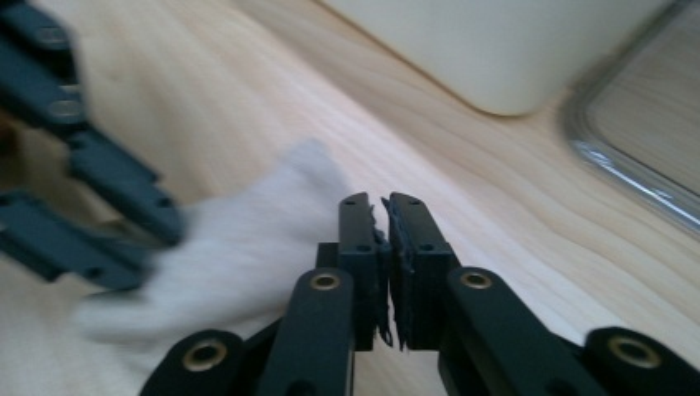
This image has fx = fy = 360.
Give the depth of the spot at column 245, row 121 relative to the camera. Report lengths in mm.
178 mm
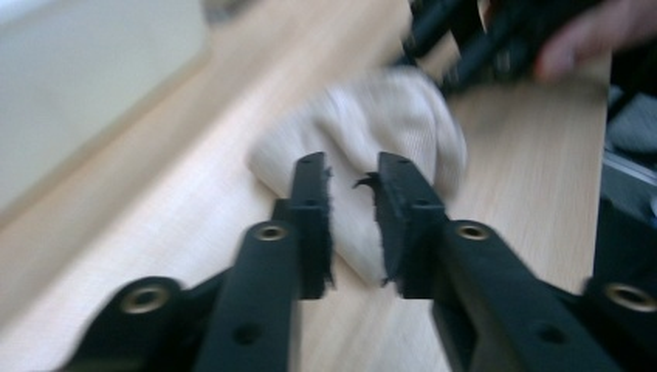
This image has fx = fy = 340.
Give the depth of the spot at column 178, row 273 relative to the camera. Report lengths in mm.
148 mm
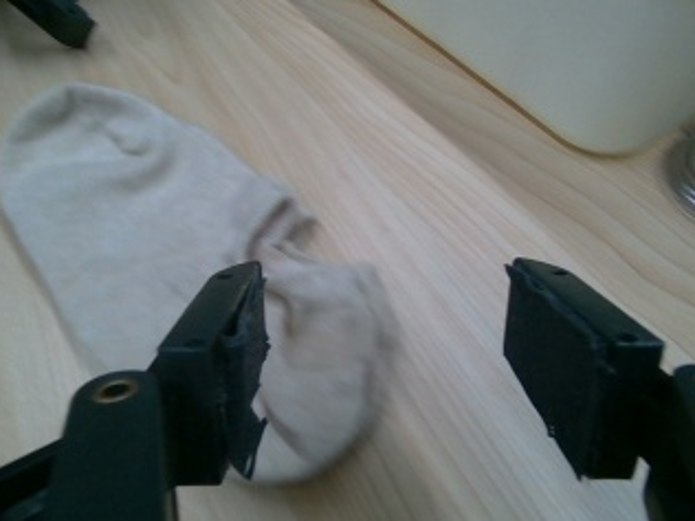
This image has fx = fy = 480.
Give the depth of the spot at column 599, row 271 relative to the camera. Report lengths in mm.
175 mm
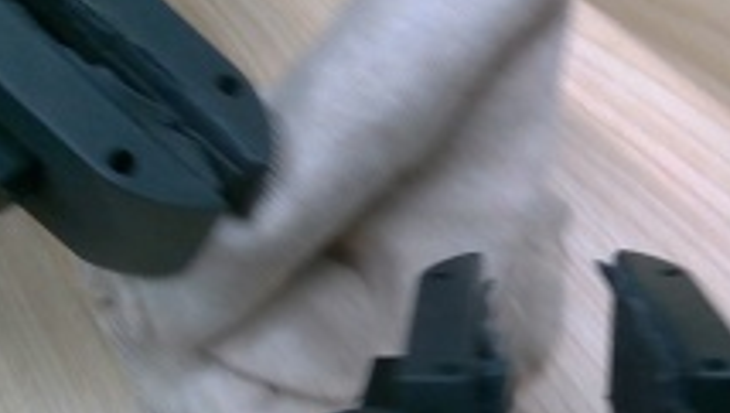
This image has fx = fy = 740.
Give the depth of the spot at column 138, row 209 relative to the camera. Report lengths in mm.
87 mm
